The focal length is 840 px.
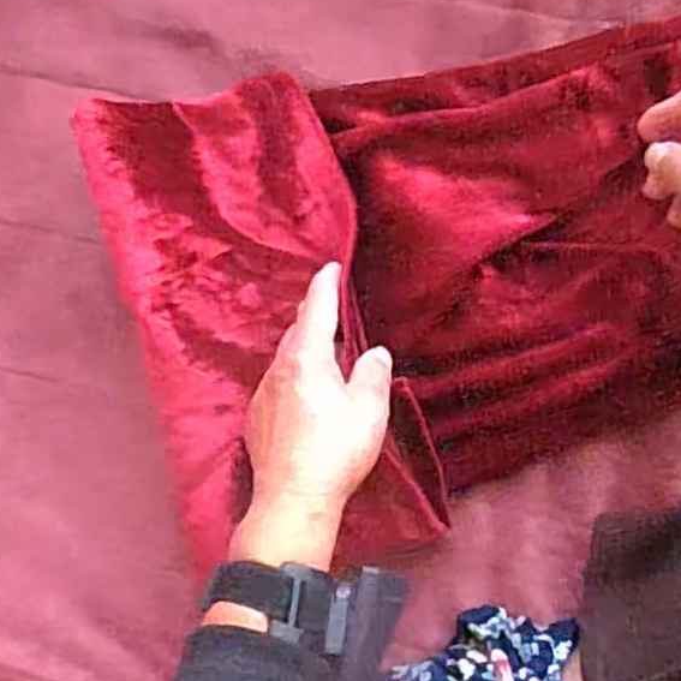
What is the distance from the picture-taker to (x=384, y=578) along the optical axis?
417mm

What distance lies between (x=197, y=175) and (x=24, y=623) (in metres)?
0.320

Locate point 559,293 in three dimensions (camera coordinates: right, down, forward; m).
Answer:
(0.130, -0.028, 0.488)

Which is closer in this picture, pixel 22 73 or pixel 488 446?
pixel 488 446

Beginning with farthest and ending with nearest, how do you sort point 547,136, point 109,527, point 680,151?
point 109,527 → point 547,136 → point 680,151

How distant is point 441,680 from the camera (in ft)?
1.565

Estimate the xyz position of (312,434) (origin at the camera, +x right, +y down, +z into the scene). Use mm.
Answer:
(-13, 47, 424)

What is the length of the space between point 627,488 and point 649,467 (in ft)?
0.061

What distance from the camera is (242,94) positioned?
50.8cm

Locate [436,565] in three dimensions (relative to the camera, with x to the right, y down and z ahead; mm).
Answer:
(61, 141, 521)

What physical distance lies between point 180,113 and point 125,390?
188 millimetres

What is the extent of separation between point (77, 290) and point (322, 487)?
26.0cm

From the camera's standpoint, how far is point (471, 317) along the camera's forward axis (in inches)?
19.81

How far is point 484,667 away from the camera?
465 mm

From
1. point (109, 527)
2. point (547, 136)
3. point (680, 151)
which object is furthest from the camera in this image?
point (109, 527)

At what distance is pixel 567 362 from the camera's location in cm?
49.8

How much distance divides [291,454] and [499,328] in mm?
158

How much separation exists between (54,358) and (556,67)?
14.78 inches

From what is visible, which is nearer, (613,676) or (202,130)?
(613,676)

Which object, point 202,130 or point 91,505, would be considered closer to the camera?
point 202,130

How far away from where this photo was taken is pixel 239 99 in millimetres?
508

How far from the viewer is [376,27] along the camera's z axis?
0.538m

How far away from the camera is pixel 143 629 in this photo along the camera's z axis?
1.781 ft
